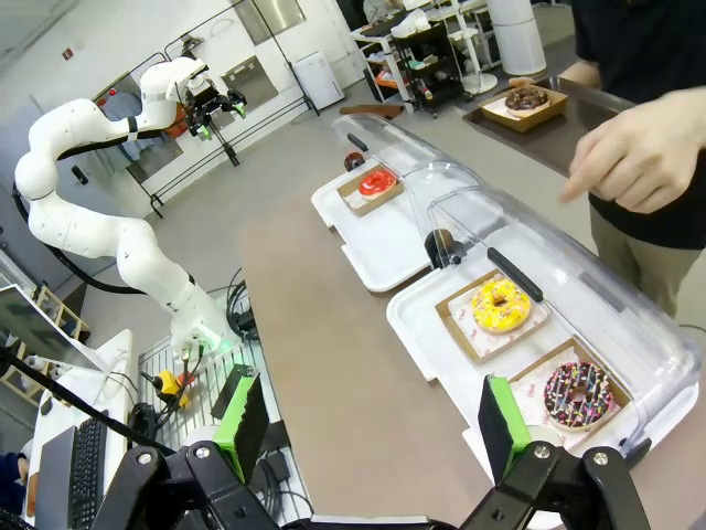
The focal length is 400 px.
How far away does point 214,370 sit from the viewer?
101.0 centimetres

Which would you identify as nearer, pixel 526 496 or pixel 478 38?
pixel 526 496

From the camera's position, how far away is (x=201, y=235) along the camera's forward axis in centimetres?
311.3

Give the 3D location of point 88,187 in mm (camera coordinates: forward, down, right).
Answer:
(3290, -861, -2625)

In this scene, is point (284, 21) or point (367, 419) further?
point (284, 21)

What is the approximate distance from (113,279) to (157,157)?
52.74 inches

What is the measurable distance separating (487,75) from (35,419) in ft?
15.03

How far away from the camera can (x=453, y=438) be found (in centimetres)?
51.5

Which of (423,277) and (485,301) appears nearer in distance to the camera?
(485,301)

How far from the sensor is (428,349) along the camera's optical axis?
0.62m

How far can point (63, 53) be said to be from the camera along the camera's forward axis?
2.60 m

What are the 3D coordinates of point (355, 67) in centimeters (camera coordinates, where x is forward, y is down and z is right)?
(396.5, -224.1, 1.6)

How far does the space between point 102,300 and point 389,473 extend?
11.972ft

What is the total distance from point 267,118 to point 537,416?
13.497 feet

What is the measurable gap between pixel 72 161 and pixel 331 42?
9.457 feet

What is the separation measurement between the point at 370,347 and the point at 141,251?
21.98 inches

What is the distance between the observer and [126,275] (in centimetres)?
80.9

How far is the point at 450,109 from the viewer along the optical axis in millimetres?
2975

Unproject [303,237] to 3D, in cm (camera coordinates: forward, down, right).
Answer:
(97.6, -8.9, -12.4)

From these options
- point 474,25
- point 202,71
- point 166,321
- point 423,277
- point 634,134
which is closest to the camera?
point 634,134

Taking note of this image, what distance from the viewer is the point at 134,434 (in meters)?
0.65

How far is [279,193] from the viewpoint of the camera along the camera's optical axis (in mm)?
3012

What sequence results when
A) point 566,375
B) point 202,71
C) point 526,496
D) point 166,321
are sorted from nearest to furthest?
point 526,496 < point 566,375 < point 202,71 < point 166,321
